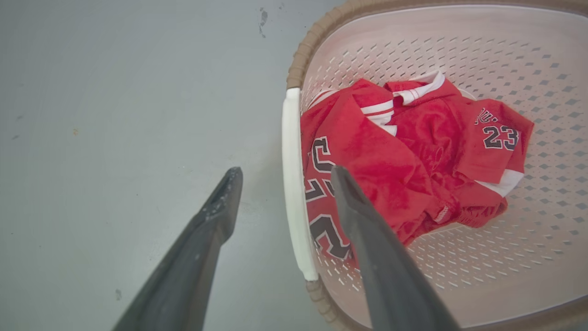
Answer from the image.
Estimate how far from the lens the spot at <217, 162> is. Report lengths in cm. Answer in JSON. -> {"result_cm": 31.0}
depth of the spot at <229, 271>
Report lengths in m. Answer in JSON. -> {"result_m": 0.299}
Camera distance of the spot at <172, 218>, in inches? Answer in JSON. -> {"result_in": 12.1}
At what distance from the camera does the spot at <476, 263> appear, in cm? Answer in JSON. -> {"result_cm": 22.0}
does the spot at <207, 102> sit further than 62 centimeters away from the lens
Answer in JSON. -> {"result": false}
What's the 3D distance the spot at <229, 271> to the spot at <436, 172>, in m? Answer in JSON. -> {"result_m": 0.285}
